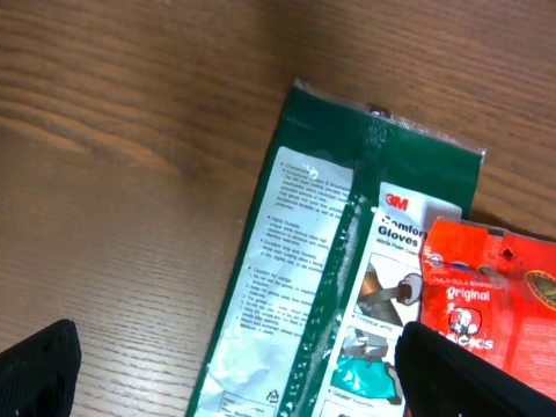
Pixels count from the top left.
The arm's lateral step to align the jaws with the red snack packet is 17 centimetres right.
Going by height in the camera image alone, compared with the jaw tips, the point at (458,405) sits lower.
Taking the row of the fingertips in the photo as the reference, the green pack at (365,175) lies above it.
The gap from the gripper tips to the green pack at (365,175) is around 18 centimetres.
